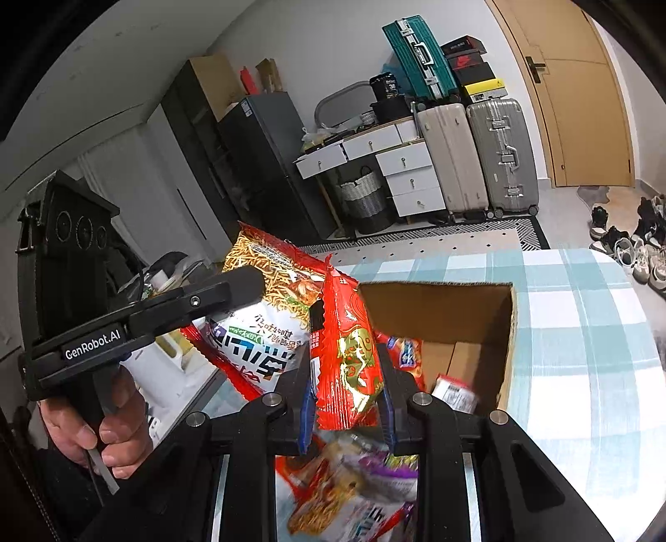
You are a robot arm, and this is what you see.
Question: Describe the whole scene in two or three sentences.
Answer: A person's hand works a black gripper that is holding a shiny snack packet near an open cardboard box with more packets on a checkered cloth. Behind it is a room with a white vanity desk with drawers, several suitcases, a dark fridge-like cabinet and a closed door. Pairs of shoes sit on the floor at the right.

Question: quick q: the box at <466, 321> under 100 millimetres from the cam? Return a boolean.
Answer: False

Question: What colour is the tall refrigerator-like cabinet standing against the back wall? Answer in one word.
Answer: Black

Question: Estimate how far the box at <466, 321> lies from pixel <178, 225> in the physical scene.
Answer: 3763 millimetres.

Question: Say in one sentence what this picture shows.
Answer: A hand-held black gripper holds a red snack bag in front of an open cardboard box on a checkered tablecloth, with a room full of furniture and luggage behind it.

